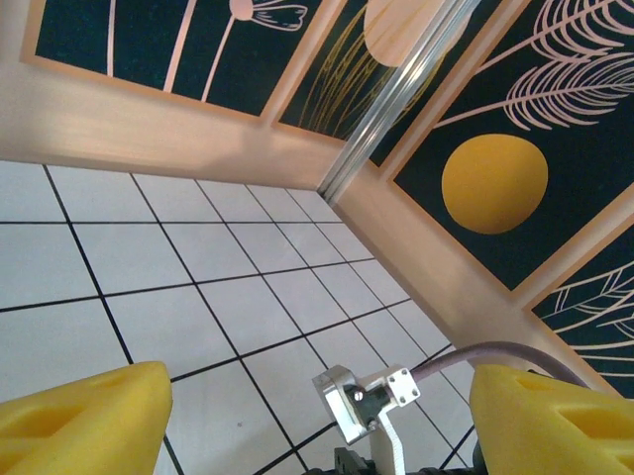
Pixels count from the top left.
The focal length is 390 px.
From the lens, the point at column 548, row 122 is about 63 cm away.
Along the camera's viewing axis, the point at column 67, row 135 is 46 cm out.
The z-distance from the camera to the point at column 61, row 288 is 34 cm.
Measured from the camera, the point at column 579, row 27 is 60 cm away.
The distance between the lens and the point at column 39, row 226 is 38 cm.
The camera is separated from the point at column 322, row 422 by 39 cm.
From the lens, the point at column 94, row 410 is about 7 cm away.
